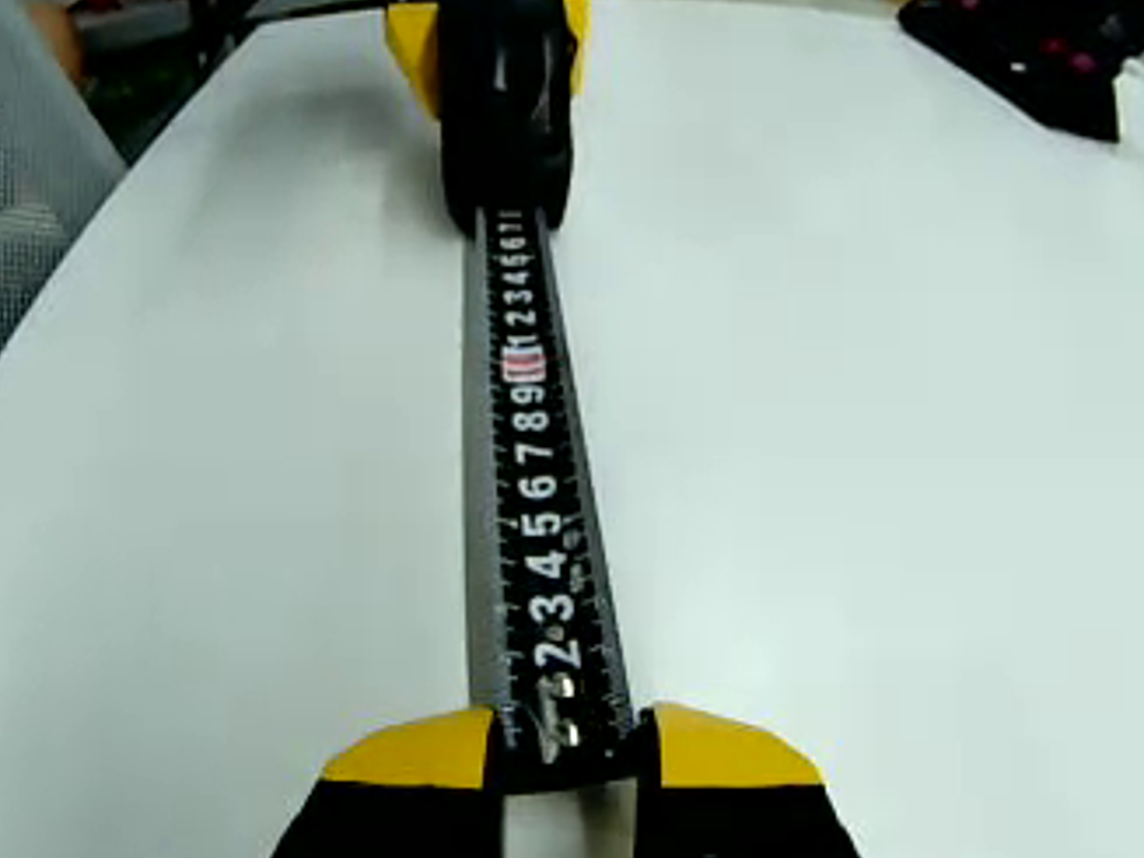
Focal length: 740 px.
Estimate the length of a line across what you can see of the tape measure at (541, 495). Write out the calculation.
Real size ≈ 2.8 cm
Edge pixels: (465, 510), (589, 487)
Size in the image = √((589 - 465)² + (510 - 487)²) = 126 px
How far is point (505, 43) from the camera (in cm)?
22.7
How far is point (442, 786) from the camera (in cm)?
7.9
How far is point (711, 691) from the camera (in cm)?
13.2
